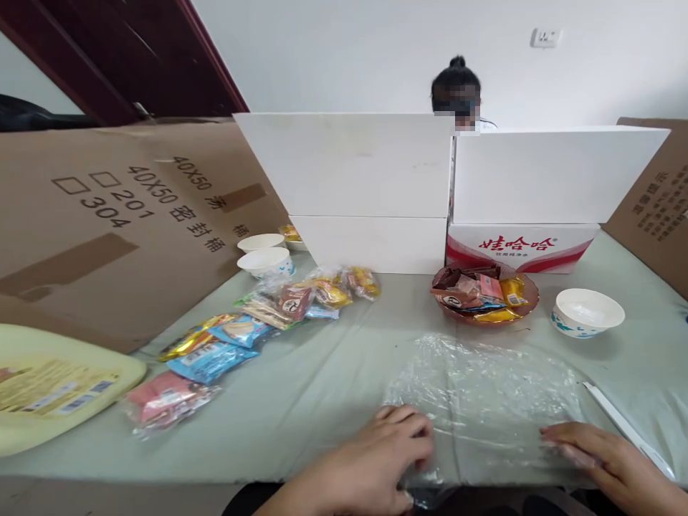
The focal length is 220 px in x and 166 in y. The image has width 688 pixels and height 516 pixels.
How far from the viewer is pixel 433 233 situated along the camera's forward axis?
1.548 feet

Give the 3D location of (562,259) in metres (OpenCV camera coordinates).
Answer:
(0.528, 0.004, 0.409)

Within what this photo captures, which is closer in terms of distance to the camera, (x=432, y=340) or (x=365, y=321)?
(x=432, y=340)

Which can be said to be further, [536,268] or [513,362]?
[536,268]

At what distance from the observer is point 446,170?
1.195 feet

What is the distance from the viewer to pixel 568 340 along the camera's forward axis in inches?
11.91

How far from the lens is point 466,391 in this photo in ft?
1.025

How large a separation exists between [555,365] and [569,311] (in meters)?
0.129

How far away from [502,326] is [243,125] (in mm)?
655

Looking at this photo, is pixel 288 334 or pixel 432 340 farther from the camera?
pixel 288 334

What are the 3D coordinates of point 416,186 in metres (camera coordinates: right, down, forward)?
(0.130, -0.177, 0.404)

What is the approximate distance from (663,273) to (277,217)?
1.153 m

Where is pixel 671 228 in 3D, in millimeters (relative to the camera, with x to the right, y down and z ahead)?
(788, -105, 302)

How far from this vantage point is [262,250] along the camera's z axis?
729mm

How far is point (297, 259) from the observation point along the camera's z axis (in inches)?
32.32

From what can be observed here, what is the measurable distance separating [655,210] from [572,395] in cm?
67.1

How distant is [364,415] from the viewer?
358 millimetres

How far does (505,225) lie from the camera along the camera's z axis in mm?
413

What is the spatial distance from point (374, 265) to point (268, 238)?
1.192 ft

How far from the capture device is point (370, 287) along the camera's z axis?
54.1cm

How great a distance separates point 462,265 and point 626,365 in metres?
0.391
